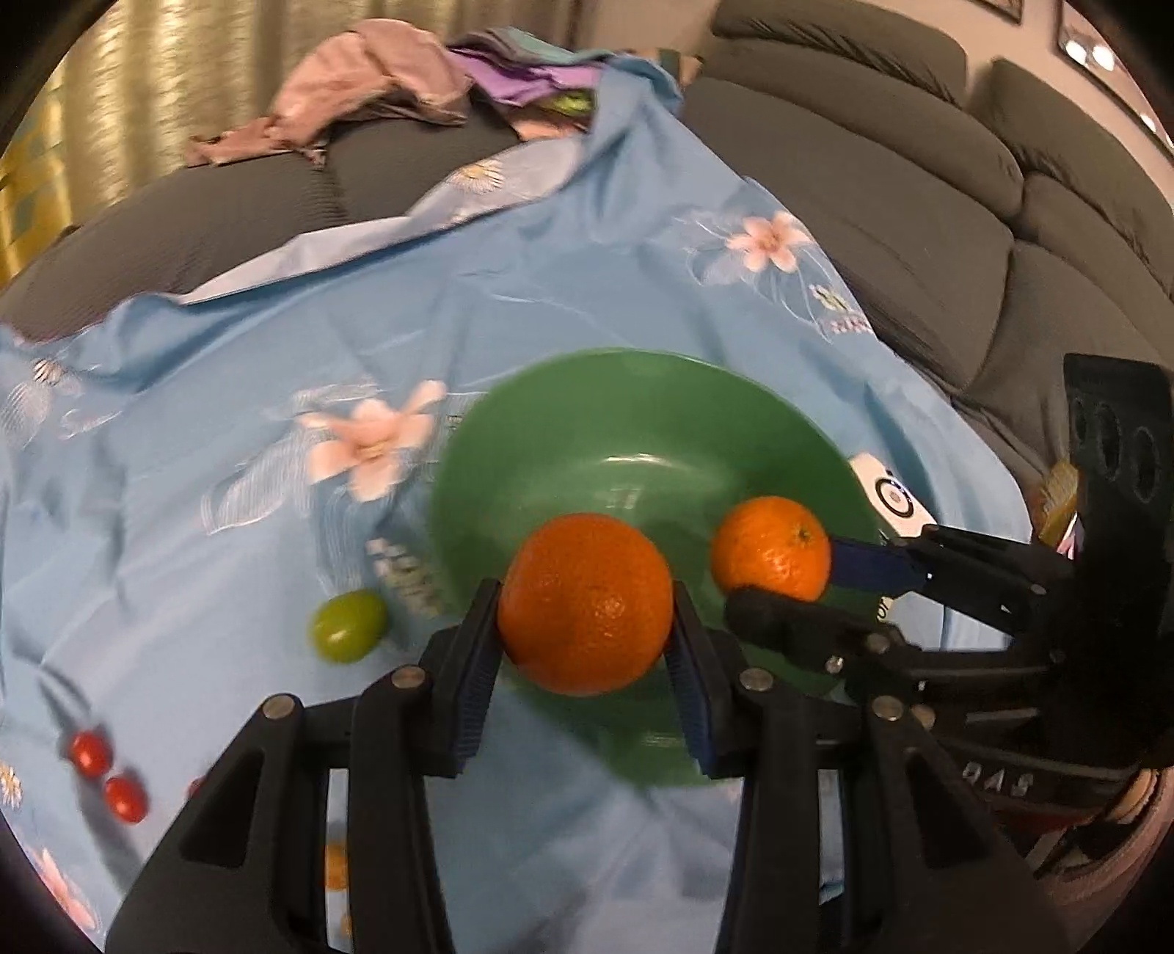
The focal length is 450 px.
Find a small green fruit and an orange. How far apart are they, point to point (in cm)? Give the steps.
Small green fruit: pixel (348, 624), depth ≈ 18.0 cm
Orange: pixel (585, 607), depth ≈ 8.7 cm
Difference across the image ≈ 11.9 cm
Depth difference = 18.0 − 8.7 = 9.3 cm
Distance = √(difference across the image² + depth difference²) = √(11.9² + 9.3²) = 15.1 cm
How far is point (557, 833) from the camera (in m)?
0.134
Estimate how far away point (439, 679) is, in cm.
7.5
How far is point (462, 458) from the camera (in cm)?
19.6
